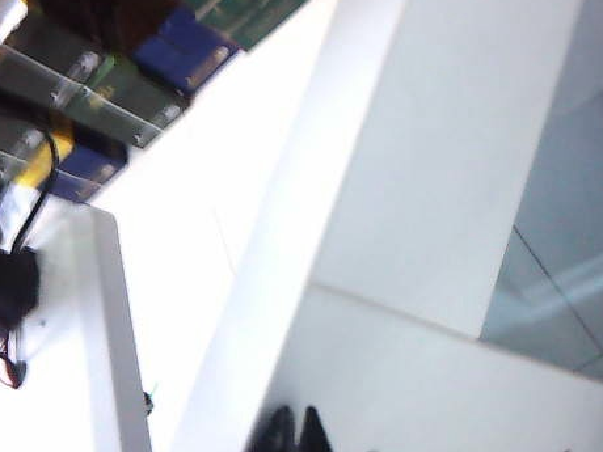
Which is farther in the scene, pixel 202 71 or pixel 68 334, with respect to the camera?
pixel 202 71

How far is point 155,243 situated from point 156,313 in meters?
0.201

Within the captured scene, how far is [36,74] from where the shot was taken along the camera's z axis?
154.3 centimetres

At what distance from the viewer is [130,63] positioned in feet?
5.297

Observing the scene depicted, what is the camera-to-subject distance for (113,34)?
5.412 ft

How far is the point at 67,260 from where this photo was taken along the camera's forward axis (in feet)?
1.367

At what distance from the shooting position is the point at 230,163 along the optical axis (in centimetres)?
150.8

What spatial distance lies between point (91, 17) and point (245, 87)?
45.5 centimetres

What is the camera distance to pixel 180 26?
1.619 m

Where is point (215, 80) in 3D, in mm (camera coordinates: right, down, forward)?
(-240, -409, 1677)

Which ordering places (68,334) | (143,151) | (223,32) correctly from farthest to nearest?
1. (143,151)
2. (223,32)
3. (68,334)

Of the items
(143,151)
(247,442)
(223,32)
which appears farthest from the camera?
(143,151)

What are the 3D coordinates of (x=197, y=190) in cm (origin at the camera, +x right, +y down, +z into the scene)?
(-26.8, -9.2, 156.3)

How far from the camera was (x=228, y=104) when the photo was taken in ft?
5.238

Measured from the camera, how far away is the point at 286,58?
1.497 meters

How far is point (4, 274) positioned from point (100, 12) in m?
1.434

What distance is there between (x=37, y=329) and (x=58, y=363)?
0.043m

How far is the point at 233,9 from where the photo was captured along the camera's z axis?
5.000ft

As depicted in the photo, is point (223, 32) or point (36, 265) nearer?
point (36, 265)

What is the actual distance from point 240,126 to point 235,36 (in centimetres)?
25.0

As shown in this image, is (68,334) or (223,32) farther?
(223,32)

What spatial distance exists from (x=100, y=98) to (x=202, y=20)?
36.8cm

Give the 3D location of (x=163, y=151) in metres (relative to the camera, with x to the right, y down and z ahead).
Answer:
(-0.393, -0.215, 1.732)
